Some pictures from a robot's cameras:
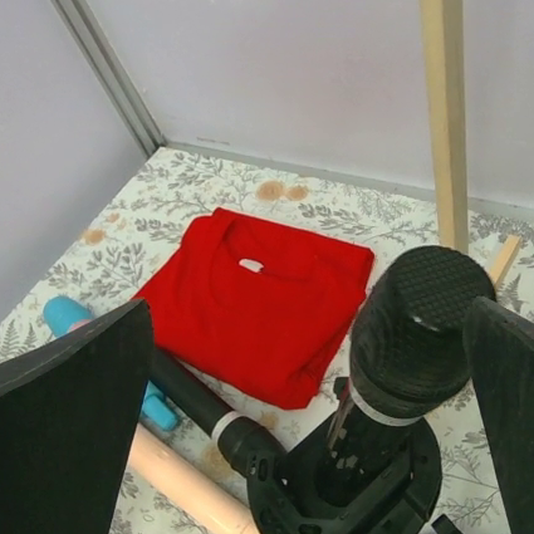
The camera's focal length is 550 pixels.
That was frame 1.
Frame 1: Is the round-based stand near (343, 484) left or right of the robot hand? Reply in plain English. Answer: Right.
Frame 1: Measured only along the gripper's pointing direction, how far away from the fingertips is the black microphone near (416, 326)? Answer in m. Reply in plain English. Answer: Roughly 0.005 m.
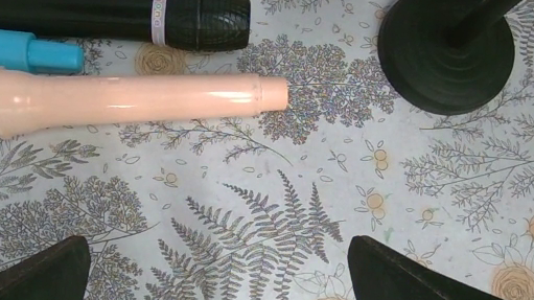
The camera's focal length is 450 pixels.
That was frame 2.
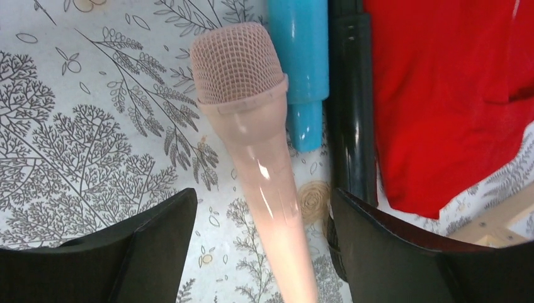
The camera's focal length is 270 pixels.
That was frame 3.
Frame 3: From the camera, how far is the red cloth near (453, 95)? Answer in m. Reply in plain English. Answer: The red cloth near (453, 95) sits about 0.199 m away.
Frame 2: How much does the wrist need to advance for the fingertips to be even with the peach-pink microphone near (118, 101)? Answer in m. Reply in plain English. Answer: 0.161 m more.
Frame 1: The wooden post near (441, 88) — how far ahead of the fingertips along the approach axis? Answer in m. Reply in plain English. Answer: That'd be 0.167 m.
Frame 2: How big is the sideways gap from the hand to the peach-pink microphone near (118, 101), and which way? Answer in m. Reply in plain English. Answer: Something like 0.074 m left.
